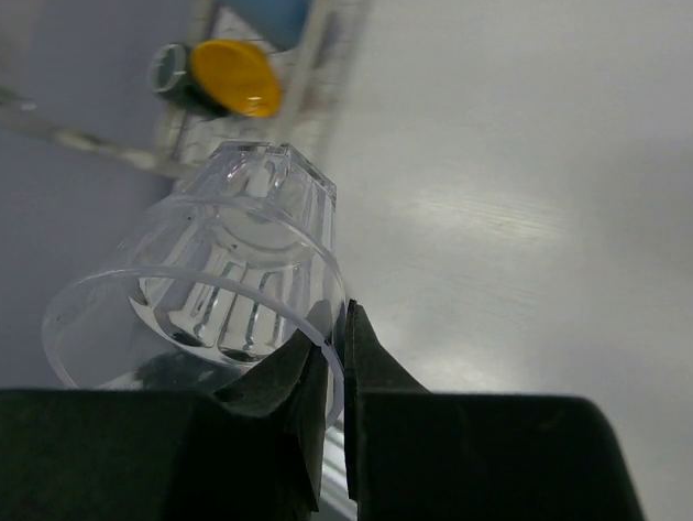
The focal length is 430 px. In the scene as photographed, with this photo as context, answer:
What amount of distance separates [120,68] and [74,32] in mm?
78

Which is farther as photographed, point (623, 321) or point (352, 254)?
point (352, 254)

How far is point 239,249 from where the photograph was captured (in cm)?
11.1

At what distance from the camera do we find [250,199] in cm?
12.9

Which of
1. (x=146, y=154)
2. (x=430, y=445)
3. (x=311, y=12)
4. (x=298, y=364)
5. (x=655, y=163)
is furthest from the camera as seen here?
(x=311, y=12)

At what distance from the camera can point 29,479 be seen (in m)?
0.031

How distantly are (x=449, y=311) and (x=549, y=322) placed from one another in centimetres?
10.4

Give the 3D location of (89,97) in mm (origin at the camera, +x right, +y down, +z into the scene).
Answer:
(-416, -263, 699)

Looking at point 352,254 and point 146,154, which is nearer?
point 146,154

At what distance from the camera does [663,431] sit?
360 mm

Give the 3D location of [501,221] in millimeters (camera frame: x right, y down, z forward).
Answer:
(165, -41, 457)

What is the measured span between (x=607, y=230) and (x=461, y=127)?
194 millimetres

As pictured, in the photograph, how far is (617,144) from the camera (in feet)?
1.316

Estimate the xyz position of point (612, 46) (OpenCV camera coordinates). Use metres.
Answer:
(0.259, -0.208, 0.412)

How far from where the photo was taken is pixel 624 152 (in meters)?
0.397

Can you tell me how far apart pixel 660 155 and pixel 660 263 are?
0.098m

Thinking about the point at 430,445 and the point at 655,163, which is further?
the point at 655,163

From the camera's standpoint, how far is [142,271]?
95mm

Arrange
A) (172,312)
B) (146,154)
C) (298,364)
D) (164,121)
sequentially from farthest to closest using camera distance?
(164,121), (146,154), (172,312), (298,364)

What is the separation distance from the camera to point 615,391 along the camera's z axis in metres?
0.383

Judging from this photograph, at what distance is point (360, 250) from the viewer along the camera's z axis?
55.9cm

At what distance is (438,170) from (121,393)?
50.3 centimetres

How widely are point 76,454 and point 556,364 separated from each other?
1.475 ft
